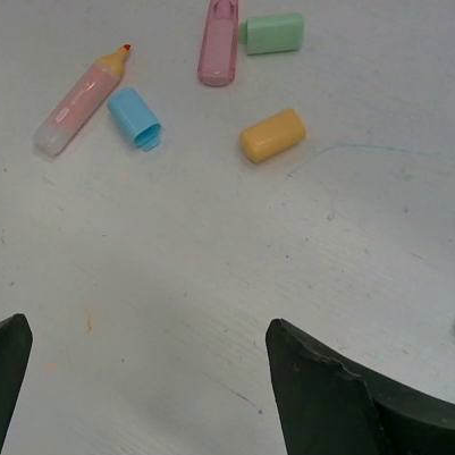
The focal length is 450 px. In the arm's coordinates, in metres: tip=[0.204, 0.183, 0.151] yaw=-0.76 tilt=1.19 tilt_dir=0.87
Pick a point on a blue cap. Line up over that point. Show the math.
Blue cap: at (135, 117)
Where the gripper would land: (187, 369)
Offset right in the image ≈ -0.032 m
Offset up in the image ≈ 0.170 m
Image right, in the arm's axes = (cos(yaw), sin(yaw)) = (cos(-0.76), sin(-0.76)) = (0.725, -0.689)
Image up, in the arm's axes = (-sin(yaw), cos(yaw)) = (0.689, 0.725)
Move = offset right · image right + offset up · image up = -0.032 · (0.725, -0.689) + 0.170 · (0.689, 0.725) = (0.094, 0.145) m
Goal = tip + move = (0.204, 0.183) + (0.094, 0.145) = (0.298, 0.328) m
Length of the move = √(0.094² + 0.145²) = 0.173 m
Lined up already (within 0.02 m)? 0.173 ≥ 0.02, so no
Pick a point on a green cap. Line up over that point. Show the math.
Green cap: at (274, 33)
Where the gripper would land: (187, 369)
Offset right in the image ≈ 0.066 m
Offset up in the image ≈ 0.230 m
Image right, in the arm's axes = (cos(yaw), sin(yaw)) = (cos(-0.76), sin(-0.76)) = (0.725, -0.689)
Image up, in the arm's axes = (-sin(yaw), cos(yaw)) = (0.689, 0.725)
Move = offset right · image right + offset up · image up = 0.066 · (0.725, -0.689) + 0.230 · (0.689, 0.725) = (0.206, 0.121) m
Goal = tip + move = (0.204, 0.183) + (0.206, 0.121) = (0.410, 0.304) m
Length of the move = √(0.206² + 0.121²) = 0.239 m
Lined up already (within 0.02 m)? 0.239 ≥ 0.02, so no
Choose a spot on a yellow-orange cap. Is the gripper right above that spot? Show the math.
Yellow-orange cap: at (272, 134)
Where the gripper would land: (187, 369)
Offset right in the image ≈ 0.060 m
Offset up in the image ≈ 0.149 m
Image right, in the arm's axes = (cos(yaw), sin(yaw)) = (cos(-0.76), sin(-0.76)) = (0.725, -0.689)
Image up, in the arm's axes = (-sin(yaw), cos(yaw)) = (0.689, 0.725)
Move = offset right · image right + offset up · image up = 0.060 · (0.725, -0.689) + 0.149 · (0.689, 0.725) = (0.146, 0.067) m
Goal = tip + move = (0.204, 0.183) + (0.146, 0.067) = (0.350, 0.250) m
Length of the move = √(0.146² + 0.067²) = 0.161 m
Lined up (within 0.02 m)? 0.161 ≥ 0.02, so no
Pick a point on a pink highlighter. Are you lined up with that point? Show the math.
Pink highlighter: at (78, 100)
Where the gripper would land: (187, 369)
Offset right in the image ≈ -0.076 m
Offset up in the image ≈ 0.191 m
Image right, in the arm's axes = (cos(yaw), sin(yaw)) = (cos(-0.76), sin(-0.76)) = (0.725, -0.689)
Image up, in the arm's axes = (-sin(yaw), cos(yaw)) = (0.689, 0.725)
Move = offset right · image right + offset up · image up = -0.076 · (0.725, -0.689) + 0.191 · (0.689, 0.725) = (0.076, 0.191) m
Goal = tip + move = (0.204, 0.183) + (0.076, 0.191) = (0.280, 0.374) m
Length of the move = √(0.076² + 0.191²) = 0.206 m
Lined up (within 0.02 m)? 0.206 ≥ 0.02, so no
